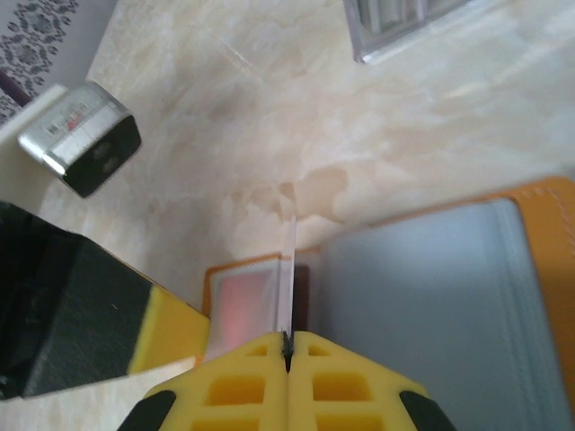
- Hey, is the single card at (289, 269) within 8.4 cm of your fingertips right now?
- yep
